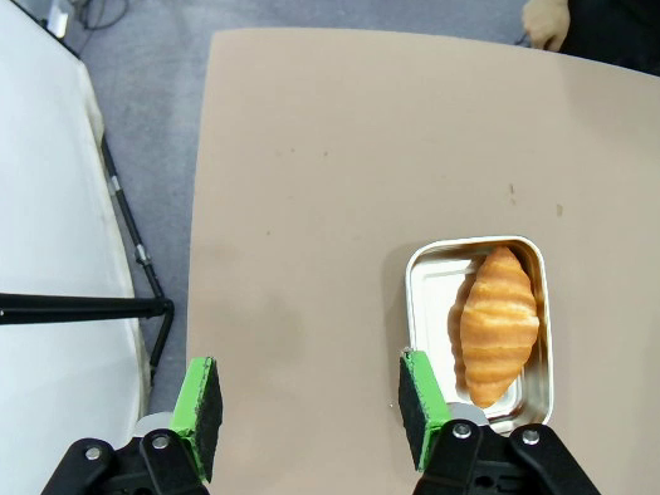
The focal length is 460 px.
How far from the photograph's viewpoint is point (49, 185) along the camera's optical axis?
3.352 feet

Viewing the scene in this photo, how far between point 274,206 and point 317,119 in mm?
98

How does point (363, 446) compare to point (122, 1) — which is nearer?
point (363, 446)

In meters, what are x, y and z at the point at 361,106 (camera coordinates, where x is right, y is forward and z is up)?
(0.032, 0.446, 0.143)

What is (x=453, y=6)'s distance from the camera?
1.456m

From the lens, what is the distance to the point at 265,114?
44.5 cm

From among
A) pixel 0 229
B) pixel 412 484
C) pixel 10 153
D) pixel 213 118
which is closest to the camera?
pixel 412 484

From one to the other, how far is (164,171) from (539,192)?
1.262m

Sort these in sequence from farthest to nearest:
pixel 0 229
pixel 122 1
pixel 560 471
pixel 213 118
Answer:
pixel 122 1, pixel 0 229, pixel 213 118, pixel 560 471

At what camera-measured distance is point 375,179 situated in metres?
0.438

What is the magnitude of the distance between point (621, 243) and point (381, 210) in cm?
27.3

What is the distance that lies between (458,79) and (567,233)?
19.8 cm

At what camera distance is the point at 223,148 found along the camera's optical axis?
0.441 meters

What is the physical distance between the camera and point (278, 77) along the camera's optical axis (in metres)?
0.450

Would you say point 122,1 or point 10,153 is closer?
point 10,153

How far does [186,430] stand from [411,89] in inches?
16.56

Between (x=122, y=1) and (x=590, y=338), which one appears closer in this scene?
(x=590, y=338)

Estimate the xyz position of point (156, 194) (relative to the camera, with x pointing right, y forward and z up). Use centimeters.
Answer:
(-56.8, 141.6, 17.7)

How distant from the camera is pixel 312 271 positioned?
428mm

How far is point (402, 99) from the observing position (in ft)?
1.468

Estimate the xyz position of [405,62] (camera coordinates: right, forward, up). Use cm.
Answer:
(8.0, 45.3, 19.6)

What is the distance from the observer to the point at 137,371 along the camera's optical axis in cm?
125.8

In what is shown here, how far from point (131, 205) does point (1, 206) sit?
0.636 metres
